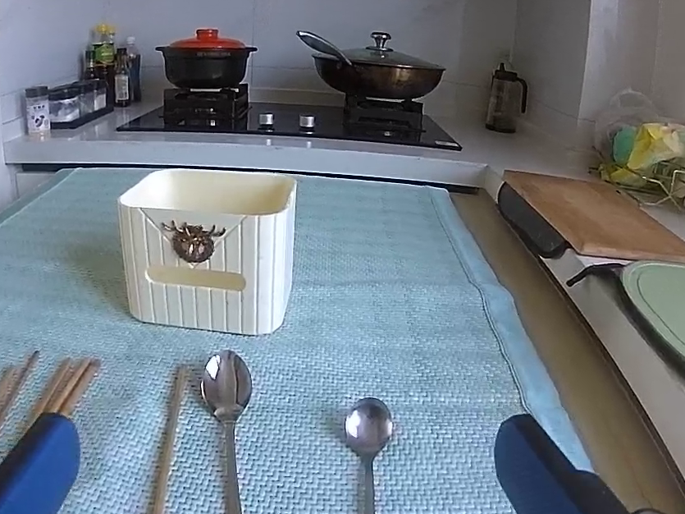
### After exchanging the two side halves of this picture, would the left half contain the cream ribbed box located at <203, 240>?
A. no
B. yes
A.

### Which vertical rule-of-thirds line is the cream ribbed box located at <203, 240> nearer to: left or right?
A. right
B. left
B.

